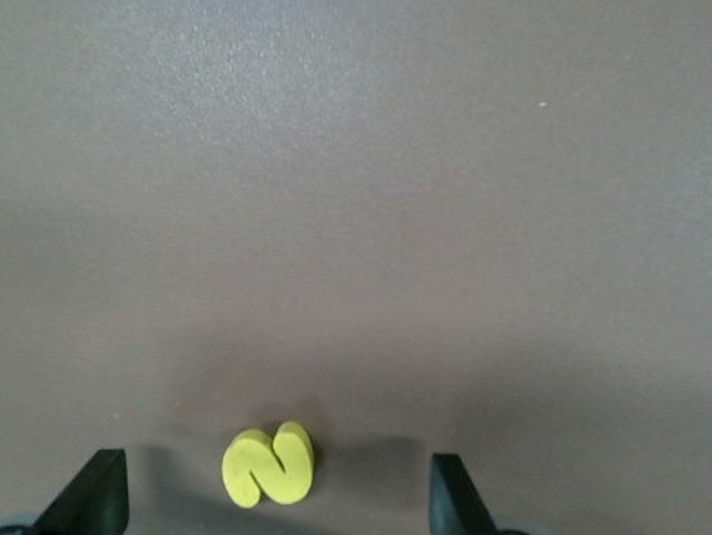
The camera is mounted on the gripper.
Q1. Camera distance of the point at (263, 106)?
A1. About 15.4 centimeters.

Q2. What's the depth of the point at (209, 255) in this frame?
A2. About 15.7 centimeters.

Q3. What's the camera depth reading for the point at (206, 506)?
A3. About 16.1 centimeters.

